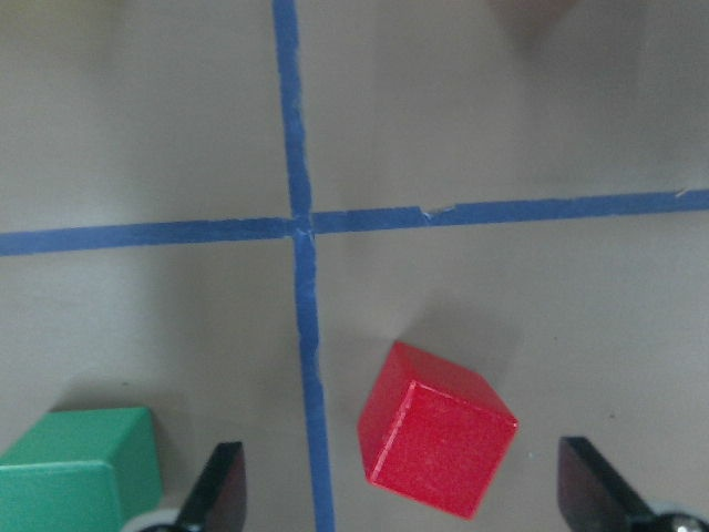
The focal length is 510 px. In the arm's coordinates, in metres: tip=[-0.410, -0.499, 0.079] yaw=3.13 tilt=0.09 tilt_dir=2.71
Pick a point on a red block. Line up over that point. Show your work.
Red block: at (437, 429)
Going straight down, the gripper lands at: (368, 358)
Error right in the picture ≈ 0.023 m
Error up in the picture ≈ -0.016 m
Picture right, in the arm's axes = (cos(yaw), sin(yaw)) = (cos(3.13), sin(3.13)) = (-1.000, 0.012)
Picture up, in the arm's axes = (-sin(yaw), cos(yaw)) = (-0.012, -1.000)
Move = error right × picture right + error up × picture up = 0.023 × (-1.000, 0.012) + (-0.016) × (-0.012, -1.000) = (-0.023, 0.016) m
Target = tip + move = (-0.410, -0.499) + (-0.023, 0.016) = (-0.433, -0.483) m
Length of the move = √((-0.023)² + 0.016²) = 0.028 m
Lined up to begin with (within 0.02 m)? 0.028 ≥ 0.02, so no
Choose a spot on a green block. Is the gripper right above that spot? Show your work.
Green block: at (82, 473)
Going straight down, the gripper lands at: (368, 358)
Error right in the picture ≈ -0.116 m
Error up in the picture ≈ -0.024 m
Picture right, in the arm's axes = (cos(yaw), sin(yaw)) = (cos(3.13), sin(3.13)) = (-1.000, 0.012)
Picture up, in the arm's axes = (-sin(yaw), cos(yaw)) = (-0.012, -1.000)
Move = error right × picture right + error up × picture up = -0.116 × (-1.000, 0.012) + (-0.024) × (-0.012, -1.000) = (0.116, 0.023) m
Target = tip + move = (-0.410, -0.499) + (0.116, 0.023) = (-0.294, -0.476) m
Length of the move = √(0.116² + 0.023²) = 0.118 m
Lined up (within 0.02 m)? 0.118 ≥ 0.02, so no
